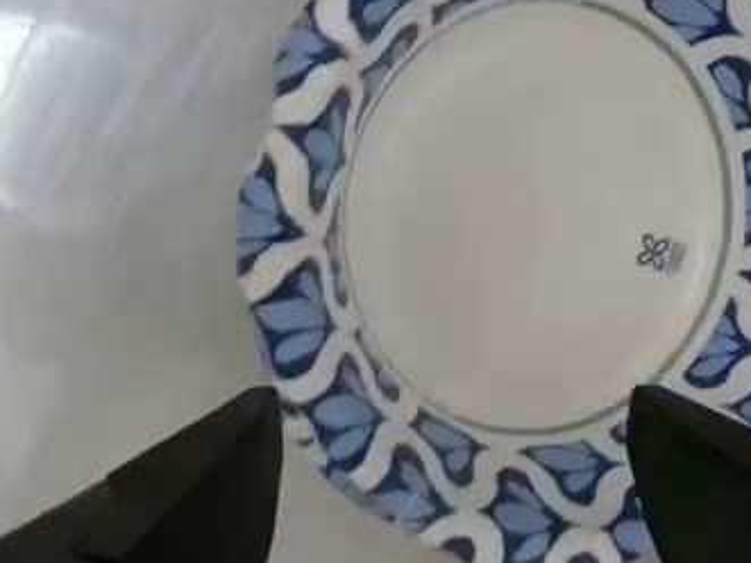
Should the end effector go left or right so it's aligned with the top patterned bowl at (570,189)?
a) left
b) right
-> b) right
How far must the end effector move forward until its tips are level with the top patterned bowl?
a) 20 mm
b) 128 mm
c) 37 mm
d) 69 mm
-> b) 128 mm
